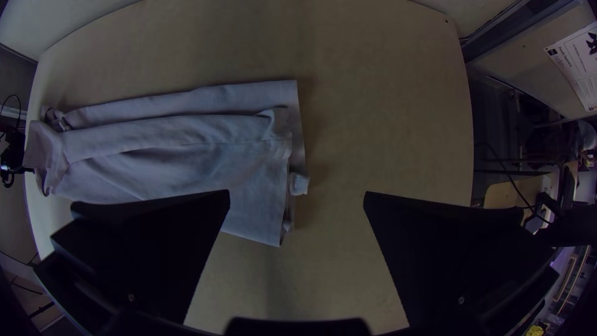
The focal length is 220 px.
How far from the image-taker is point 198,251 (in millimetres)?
76

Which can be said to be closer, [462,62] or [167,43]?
[167,43]

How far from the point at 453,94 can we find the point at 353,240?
0.897 feet

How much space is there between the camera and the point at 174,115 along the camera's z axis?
24.3cm

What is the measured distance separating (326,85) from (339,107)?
0.110ft

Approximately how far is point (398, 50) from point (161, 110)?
0.35 meters

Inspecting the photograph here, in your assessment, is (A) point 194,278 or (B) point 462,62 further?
(B) point 462,62

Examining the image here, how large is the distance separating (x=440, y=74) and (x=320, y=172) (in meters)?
0.25

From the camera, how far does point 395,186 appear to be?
10.39 inches

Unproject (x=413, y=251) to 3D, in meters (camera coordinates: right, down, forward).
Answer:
(0.042, 0.032, 0.067)

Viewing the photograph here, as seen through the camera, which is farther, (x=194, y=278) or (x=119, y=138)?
(x=119, y=138)

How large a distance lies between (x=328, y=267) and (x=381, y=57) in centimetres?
29.7

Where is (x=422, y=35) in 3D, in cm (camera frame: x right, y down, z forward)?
(20.3, -20.6, 25.4)

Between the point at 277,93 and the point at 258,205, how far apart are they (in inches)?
5.33

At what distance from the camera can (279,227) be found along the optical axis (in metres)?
0.26

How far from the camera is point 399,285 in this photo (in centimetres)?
7.5

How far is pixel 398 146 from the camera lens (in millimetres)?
261

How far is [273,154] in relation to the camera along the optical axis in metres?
0.25

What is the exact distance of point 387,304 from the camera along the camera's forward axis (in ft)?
0.90

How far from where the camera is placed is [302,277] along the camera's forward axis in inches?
10.42

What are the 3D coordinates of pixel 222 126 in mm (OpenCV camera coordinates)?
(-92, -49, 242)
